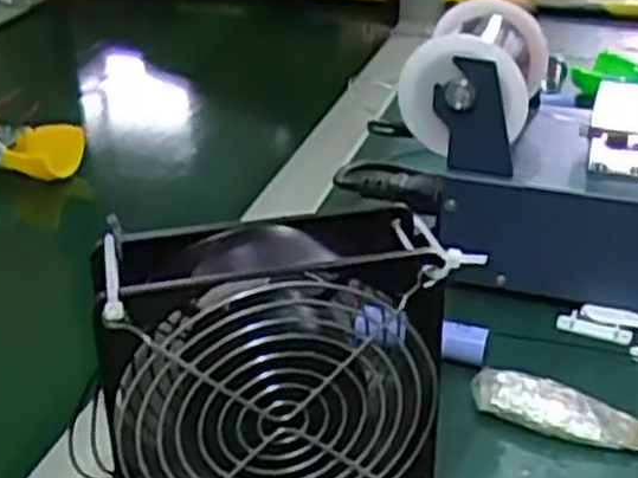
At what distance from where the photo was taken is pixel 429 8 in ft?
3.051

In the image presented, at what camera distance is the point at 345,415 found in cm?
34.3

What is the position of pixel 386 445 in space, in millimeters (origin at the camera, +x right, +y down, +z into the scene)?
(26, 78, 354)

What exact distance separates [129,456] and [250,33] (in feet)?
2.597

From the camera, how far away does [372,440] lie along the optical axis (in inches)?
13.85

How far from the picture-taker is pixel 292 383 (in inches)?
13.03

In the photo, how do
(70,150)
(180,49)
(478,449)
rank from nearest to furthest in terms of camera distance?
(478,449)
(70,150)
(180,49)

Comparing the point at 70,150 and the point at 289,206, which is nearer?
the point at 70,150

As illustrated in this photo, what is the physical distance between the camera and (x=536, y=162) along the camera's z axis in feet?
1.625

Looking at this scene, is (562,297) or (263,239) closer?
(263,239)

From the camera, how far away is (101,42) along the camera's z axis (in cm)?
120.9

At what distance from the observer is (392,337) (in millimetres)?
329

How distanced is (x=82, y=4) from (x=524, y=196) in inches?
33.75

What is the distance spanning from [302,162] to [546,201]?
0.971 feet

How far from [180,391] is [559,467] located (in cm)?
17.5

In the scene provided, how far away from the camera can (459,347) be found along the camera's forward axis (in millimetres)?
454

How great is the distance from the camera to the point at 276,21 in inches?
41.75

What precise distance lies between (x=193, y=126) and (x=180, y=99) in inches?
1.65

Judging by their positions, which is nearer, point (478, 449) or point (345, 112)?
point (478, 449)

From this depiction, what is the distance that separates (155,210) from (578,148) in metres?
0.963

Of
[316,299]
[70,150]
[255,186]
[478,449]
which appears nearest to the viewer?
[316,299]

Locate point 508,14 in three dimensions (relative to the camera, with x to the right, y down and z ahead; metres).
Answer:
(0.104, -0.123, 0.506)

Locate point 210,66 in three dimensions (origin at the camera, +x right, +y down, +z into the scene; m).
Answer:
(-0.132, -0.208, 1.126)
